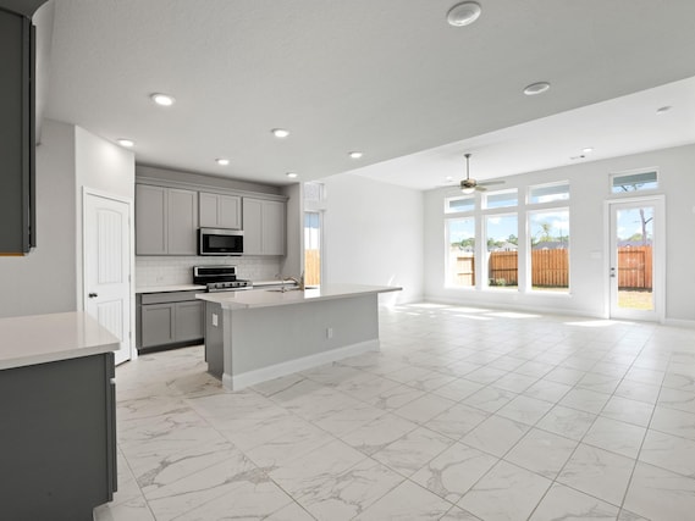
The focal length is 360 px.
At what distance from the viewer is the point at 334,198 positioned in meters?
7.72

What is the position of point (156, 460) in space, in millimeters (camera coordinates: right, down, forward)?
(-1206, 1265, 2238)

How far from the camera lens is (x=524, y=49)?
2423mm

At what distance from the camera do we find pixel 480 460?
2221mm

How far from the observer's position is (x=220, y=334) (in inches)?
145

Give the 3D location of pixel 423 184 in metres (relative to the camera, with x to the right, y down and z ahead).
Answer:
(1.91, -1.92, 9.13)

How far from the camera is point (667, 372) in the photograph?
12.5ft

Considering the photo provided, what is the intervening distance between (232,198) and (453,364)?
417cm

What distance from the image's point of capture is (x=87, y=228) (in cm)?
378

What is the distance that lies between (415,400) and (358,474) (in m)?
1.17

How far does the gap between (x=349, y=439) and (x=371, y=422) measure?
0.31m

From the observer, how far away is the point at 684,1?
202cm

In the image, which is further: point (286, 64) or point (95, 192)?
point (95, 192)

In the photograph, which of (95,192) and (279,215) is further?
(279,215)

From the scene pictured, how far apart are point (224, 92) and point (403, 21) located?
1.60 metres

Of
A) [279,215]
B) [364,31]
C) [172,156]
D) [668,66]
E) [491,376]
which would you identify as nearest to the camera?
[364,31]

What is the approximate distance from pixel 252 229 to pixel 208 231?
87cm

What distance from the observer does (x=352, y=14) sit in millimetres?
2040

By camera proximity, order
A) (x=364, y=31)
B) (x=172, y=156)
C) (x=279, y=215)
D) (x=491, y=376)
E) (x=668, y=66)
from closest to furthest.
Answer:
(x=364, y=31) → (x=668, y=66) → (x=491, y=376) → (x=172, y=156) → (x=279, y=215)

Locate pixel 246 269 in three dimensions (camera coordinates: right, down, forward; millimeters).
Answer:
(-1812, 153, 6334)

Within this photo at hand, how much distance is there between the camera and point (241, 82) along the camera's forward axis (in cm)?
280

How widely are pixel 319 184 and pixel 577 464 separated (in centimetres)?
633

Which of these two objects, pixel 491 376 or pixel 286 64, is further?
pixel 491 376
